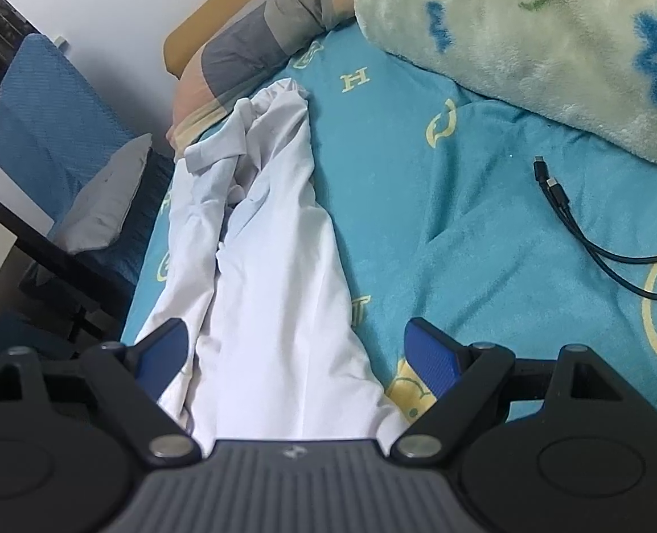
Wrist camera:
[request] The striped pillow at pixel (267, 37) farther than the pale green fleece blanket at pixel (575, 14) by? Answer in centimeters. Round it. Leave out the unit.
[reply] 49
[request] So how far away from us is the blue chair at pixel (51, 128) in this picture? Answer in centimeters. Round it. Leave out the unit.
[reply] 110
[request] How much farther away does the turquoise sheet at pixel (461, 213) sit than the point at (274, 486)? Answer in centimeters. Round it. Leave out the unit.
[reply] 26
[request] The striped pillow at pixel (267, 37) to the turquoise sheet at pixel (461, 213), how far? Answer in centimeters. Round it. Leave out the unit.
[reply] 58
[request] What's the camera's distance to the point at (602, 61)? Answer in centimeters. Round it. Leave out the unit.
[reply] 20
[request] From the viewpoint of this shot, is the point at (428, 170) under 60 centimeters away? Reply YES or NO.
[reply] YES
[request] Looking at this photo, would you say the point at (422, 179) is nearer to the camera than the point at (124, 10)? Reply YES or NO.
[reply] YES
